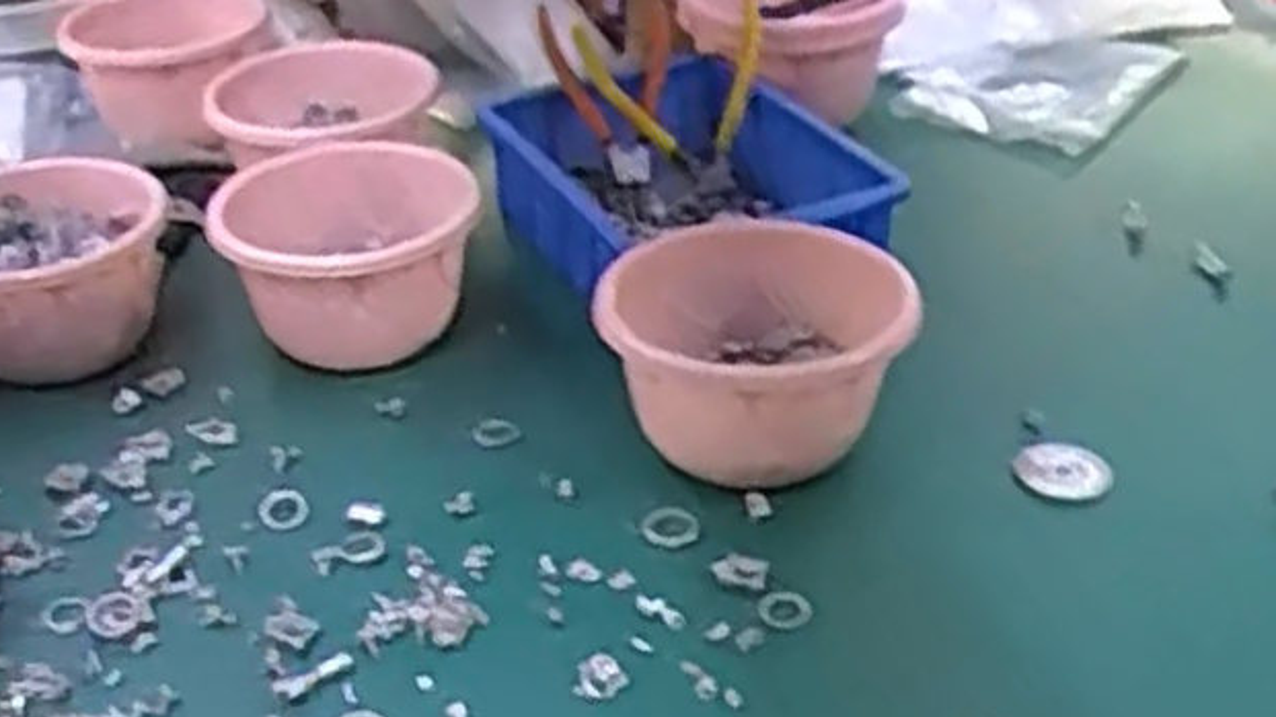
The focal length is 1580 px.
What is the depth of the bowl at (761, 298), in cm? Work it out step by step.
Endpoints: (591, 317), (921, 317)
Actual span ~ 16.4 cm
Apparent span = 921 - 591 = 330 px
Distance = focal length * actual span / apparent span = 1580 * 16.4 / 330 = 78.5 cm
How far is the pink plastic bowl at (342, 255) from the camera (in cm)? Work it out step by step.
Endpoints: (203, 224), (476, 224)
Actual span ~ 15.6 cm
Apparent span = 476 - 203 = 273 px
Distance = focal length * actual span / apparent span = 1580 * 15.6 / 273 = 90.3 cm
